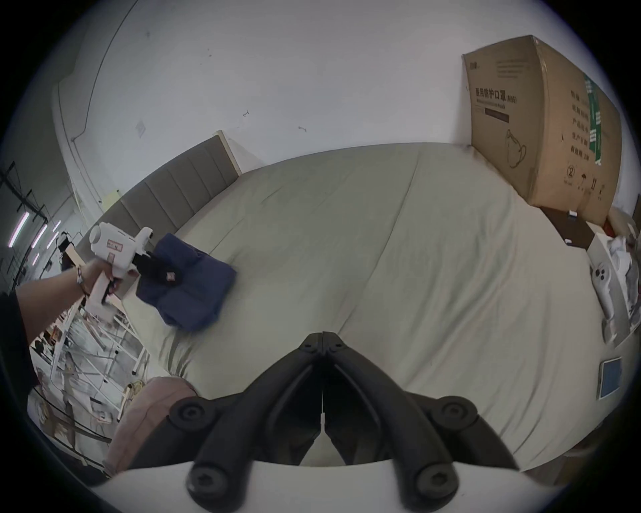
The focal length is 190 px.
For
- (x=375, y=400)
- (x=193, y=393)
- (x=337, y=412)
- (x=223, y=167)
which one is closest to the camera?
(x=375, y=400)

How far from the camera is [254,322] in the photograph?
305 mm

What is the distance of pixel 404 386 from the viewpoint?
0.586ft

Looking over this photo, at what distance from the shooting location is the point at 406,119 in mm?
729

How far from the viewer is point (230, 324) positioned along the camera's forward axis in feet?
1.036

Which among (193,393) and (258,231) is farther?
(258,231)

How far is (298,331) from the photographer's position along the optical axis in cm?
27.3

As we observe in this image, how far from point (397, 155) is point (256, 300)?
751mm

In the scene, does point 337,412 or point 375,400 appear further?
point 337,412

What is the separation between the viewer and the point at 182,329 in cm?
33.6

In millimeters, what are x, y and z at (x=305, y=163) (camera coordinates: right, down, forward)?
(-76, -478, 892)

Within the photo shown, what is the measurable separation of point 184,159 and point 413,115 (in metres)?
1.268

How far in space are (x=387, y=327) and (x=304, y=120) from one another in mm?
1098

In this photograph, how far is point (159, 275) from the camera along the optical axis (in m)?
0.310

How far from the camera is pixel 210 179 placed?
3.331 feet

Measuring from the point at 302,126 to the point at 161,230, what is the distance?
968 millimetres

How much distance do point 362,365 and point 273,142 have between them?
1.274m

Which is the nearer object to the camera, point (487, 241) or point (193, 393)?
point (193, 393)

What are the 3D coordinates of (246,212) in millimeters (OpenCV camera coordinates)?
(-270, -161, 647)

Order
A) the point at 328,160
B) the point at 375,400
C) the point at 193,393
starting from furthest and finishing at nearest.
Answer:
the point at 328,160 → the point at 193,393 → the point at 375,400

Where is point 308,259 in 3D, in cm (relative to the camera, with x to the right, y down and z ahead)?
(-2.4, 0.5, 37.8)

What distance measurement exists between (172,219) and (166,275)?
725 millimetres

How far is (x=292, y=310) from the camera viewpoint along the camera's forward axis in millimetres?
303
